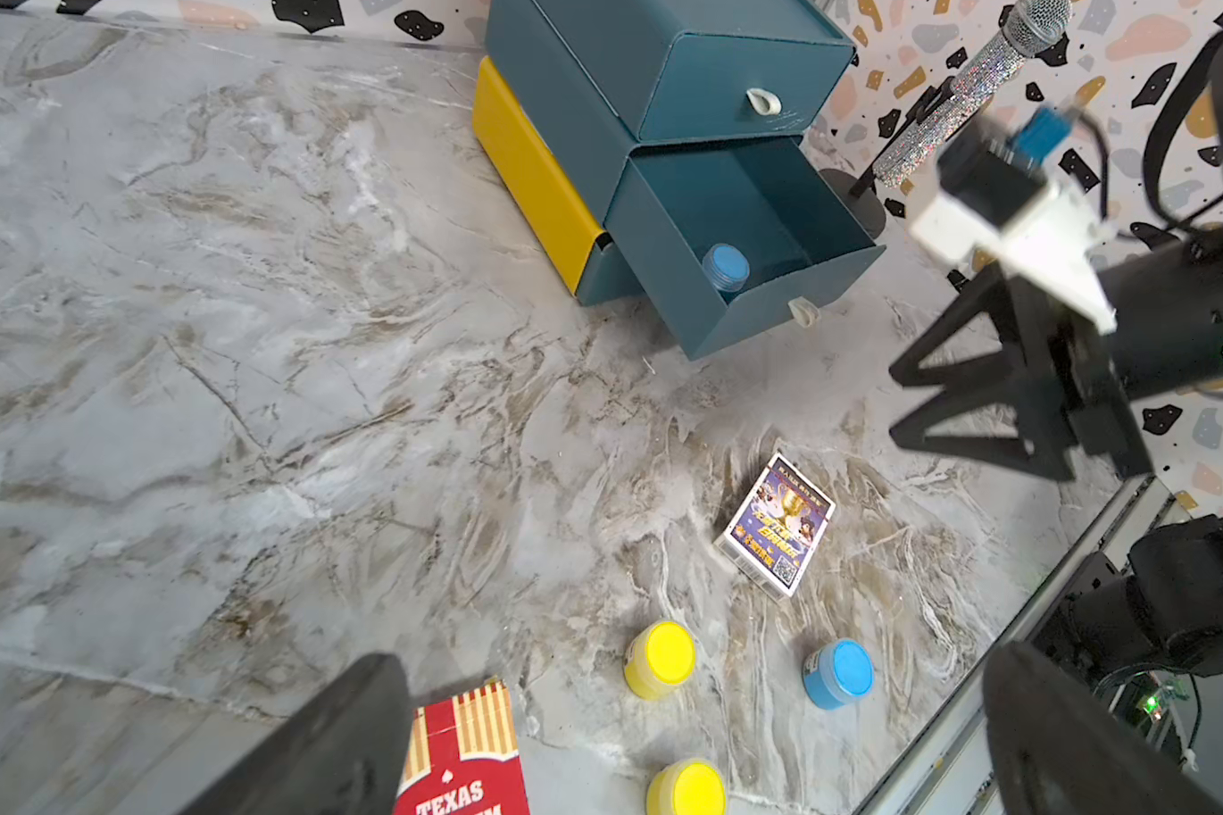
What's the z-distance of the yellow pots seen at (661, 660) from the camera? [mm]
Around 328 mm.
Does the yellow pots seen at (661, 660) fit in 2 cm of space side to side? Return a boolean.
false
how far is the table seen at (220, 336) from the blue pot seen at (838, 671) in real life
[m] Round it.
approx 0.42 m
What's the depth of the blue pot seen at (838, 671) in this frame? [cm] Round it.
Somewhere near 37 cm.
